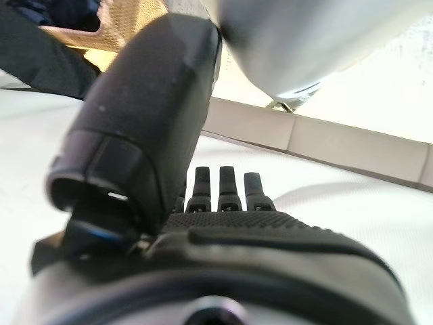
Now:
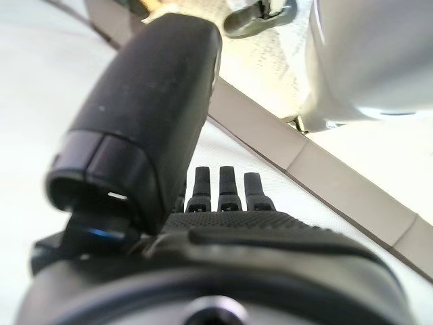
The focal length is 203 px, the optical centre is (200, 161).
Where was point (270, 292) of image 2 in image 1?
on the gripper
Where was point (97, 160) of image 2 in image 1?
on the gripper
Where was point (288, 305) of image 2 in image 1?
on the gripper
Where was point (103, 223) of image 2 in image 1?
on the gripper
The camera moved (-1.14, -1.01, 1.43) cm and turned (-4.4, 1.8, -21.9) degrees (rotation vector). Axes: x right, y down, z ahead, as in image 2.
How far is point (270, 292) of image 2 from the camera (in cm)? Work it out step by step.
In image 1: it moves with the camera, so can't triangulate
Estimated depth ~ 4.8 cm
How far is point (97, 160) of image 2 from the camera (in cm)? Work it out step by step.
In image 1: it moves with the camera, so can't triangulate
Estimated depth ~ 5.0 cm
